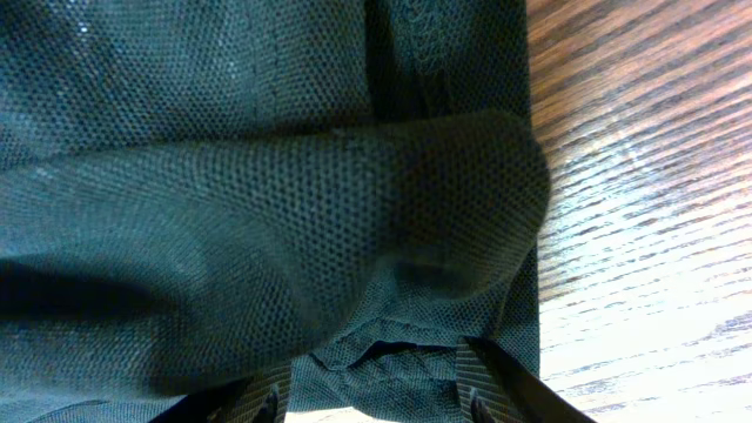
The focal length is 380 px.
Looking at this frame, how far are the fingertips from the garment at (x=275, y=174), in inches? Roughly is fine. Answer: 2
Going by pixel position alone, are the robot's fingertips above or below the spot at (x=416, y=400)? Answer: above
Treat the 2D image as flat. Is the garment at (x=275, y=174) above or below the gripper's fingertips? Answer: above
